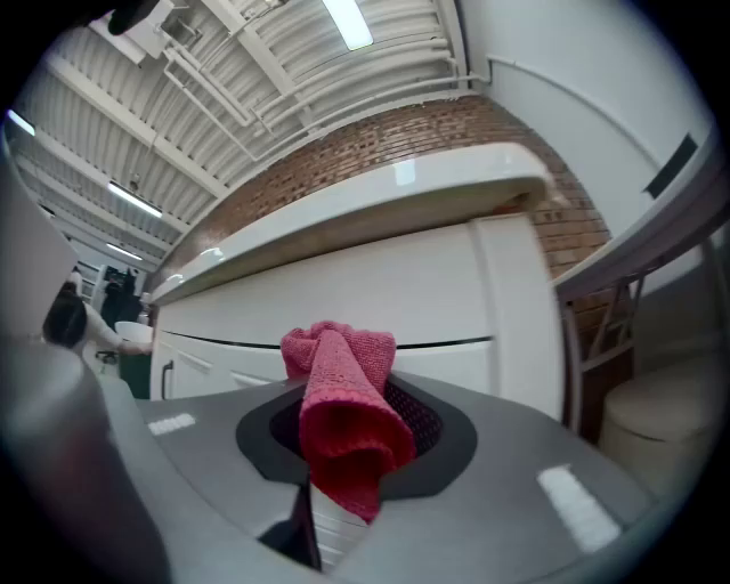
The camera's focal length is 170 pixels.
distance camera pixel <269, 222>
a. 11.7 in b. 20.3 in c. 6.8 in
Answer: c
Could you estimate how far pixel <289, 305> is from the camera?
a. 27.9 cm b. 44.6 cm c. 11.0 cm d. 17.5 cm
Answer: d
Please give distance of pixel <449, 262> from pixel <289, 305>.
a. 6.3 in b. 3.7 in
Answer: a
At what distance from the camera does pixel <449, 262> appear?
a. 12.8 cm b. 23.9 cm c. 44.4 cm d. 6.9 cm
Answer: a
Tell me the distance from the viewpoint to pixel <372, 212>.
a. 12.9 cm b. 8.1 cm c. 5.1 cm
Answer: a
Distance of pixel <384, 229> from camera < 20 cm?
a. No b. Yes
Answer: b
